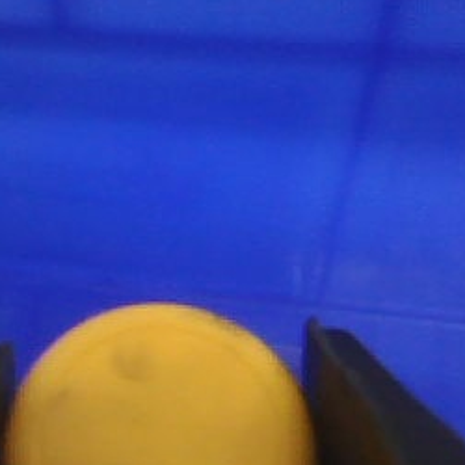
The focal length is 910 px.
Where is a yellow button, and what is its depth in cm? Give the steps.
Location: (160, 456)
Opposite edges: (6, 463), (313, 463)
Apparent size = 313 - 6 = 307 px
Real size ≈ 3.4 cm
Distance from the camera = focal length · real size / apparent size = 910 · 3.4 / 307 = 10.1 cm
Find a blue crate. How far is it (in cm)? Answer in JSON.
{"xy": [441, 131], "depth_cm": 21.3}
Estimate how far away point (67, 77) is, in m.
0.215
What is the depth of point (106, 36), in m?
0.202
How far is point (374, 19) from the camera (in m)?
0.188
